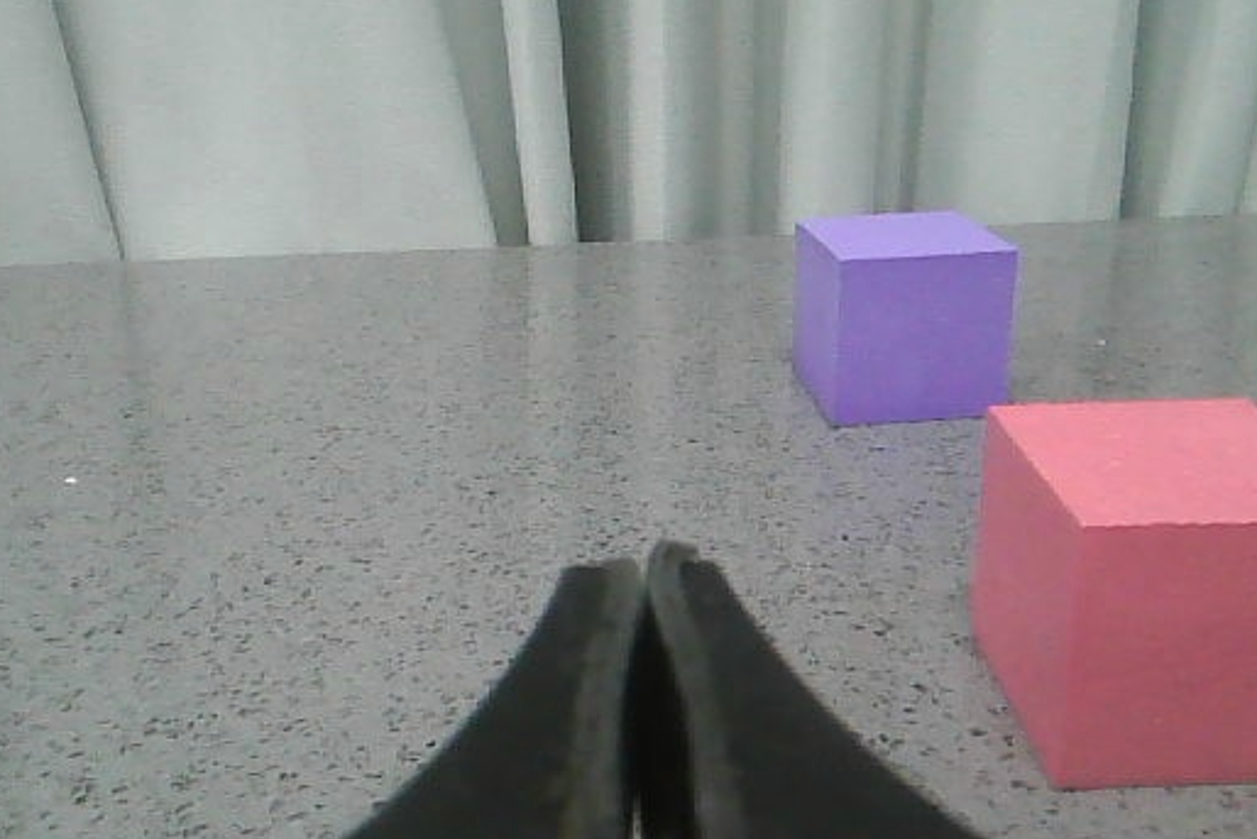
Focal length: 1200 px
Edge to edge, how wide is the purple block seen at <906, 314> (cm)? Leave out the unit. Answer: 8.1
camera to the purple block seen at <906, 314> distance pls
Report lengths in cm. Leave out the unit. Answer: 40.0
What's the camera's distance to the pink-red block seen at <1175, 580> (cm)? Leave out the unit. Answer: 22.4
